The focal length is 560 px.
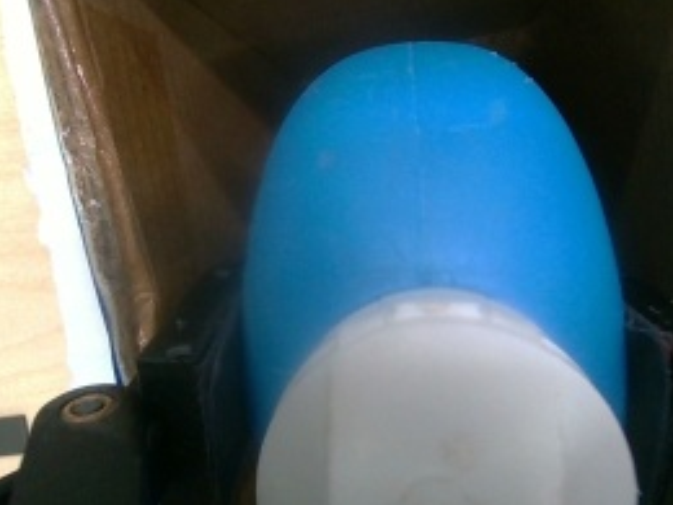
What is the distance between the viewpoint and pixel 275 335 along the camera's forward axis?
0.078 meters

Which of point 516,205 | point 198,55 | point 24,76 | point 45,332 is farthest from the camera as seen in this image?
point 45,332

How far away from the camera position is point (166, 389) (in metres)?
0.069

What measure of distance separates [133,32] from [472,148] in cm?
6.1

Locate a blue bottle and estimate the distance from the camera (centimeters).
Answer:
(433,224), 7.3 centimeters

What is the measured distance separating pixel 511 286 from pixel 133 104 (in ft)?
0.215

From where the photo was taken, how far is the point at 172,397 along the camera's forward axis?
0.228 ft

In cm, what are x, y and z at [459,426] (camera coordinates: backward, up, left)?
(-5.6, -1.7, -1.2)

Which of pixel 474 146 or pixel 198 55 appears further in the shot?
pixel 198 55

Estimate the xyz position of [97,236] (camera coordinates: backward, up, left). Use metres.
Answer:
(-0.078, 0.002, 0.033)

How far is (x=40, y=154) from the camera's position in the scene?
10.67 inches

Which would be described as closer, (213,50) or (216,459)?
(216,459)

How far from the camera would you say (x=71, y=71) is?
0.079 metres

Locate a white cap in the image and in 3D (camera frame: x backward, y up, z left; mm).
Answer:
(443, 438), at (-56, -19, -11)

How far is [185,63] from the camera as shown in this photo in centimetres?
10.7

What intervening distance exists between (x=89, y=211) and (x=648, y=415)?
0.263ft

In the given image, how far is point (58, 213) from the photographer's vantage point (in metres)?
0.274

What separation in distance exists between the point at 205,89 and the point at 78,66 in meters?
0.026

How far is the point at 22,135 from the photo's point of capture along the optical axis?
0.276m
